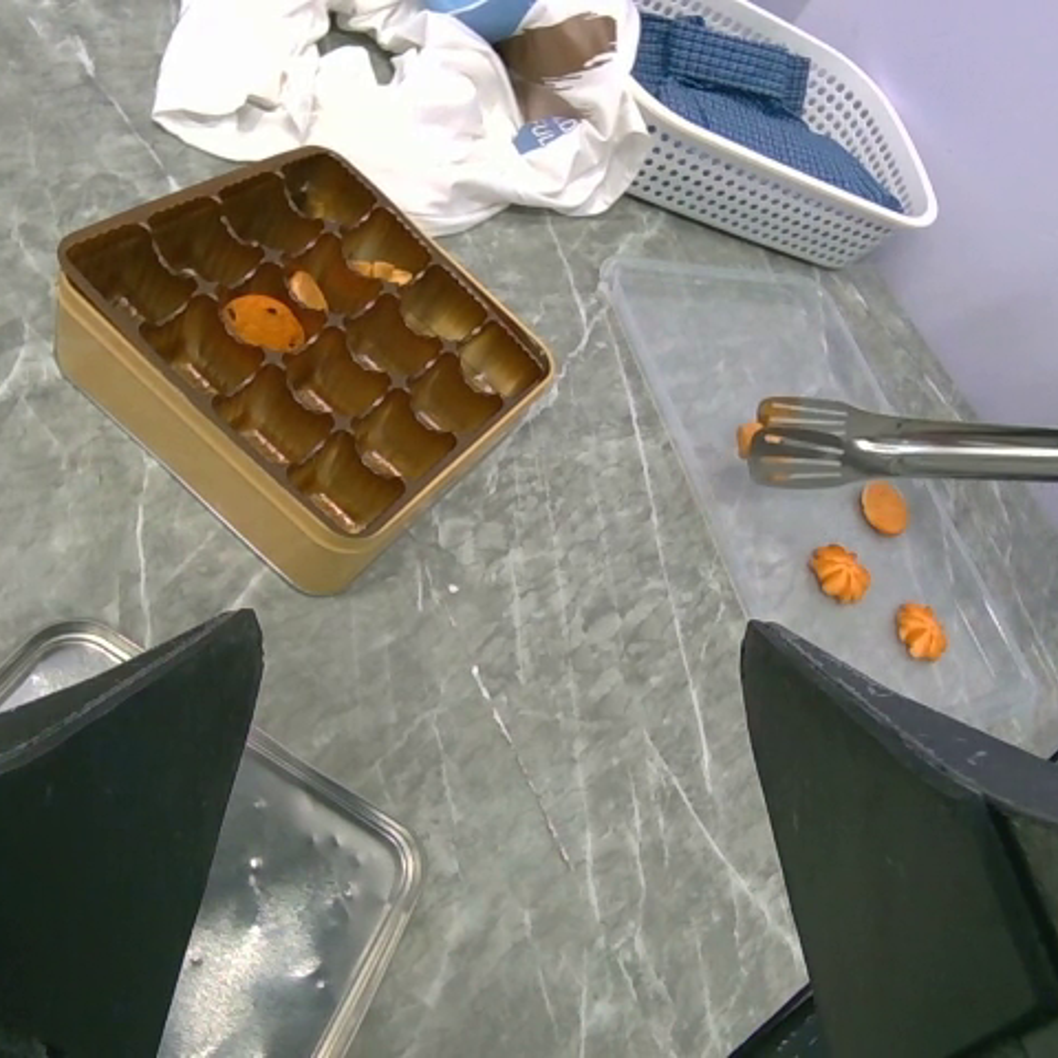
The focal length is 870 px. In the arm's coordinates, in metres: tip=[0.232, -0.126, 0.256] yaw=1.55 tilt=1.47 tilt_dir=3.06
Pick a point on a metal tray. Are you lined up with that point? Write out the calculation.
Metal tray: pixel (311, 882)
Where the gripper would land if lowered vertically: (234, 883)
Gap right in the image ≈ 0.031 m
Gap up in the image ≈ 0.003 m
Image right, in the arm's axes = (cos(yaw), sin(yaw)) = (cos(1.55), sin(1.55)) = (0.021, 1.000)
Image up, in the arm's axes = (-sin(yaw), cos(yaw)) = (-1.000, 0.021)
Move = gap right × image right + gap up × image up = 0.031 × (0.021, 1.000) + 0.003 × (-1.000, 0.021) = (-0.002, 0.031) m
Goal = tip + move = (0.232, -0.126) + (-0.002, 0.031) = (0.230, -0.095) m
Distance to move = √((-0.002)² + 0.031²) = 0.031 m
Lined up (within 0.02 m)? 0.031 ≥ 0.02, so no
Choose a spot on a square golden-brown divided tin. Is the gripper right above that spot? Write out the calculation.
Square golden-brown divided tin: pixel (318, 439)
Where the gripper would land if lowered vertically: (234, 883)
Gap right in the image ≈ -0.006 m, after correcting for the viewing angle (in raw pixels, the point is right of the landing spot)
Gap up in the image ≈ 0.185 m
Image right, in the arm's axes = (cos(yaw), sin(yaw)) = (cos(1.55), sin(1.55)) = (0.021, 1.000)
Image up, in the arm's axes = (-sin(yaw), cos(yaw)) = (-1.000, 0.021)
Move = gap right × image right + gap up × image up = -0.006 × (0.021, 1.000) + 0.185 × (-1.000, 0.021) = (-0.185, -0.002) m
Goal = tip + move = (0.232, -0.126) + (-0.185, -0.002) = (0.047, -0.128) m
Distance to move = √((-0.185)² + (-0.002)²) = 0.185 m
Lined up (within 0.02 m)? 0.185 ≥ 0.02, so no
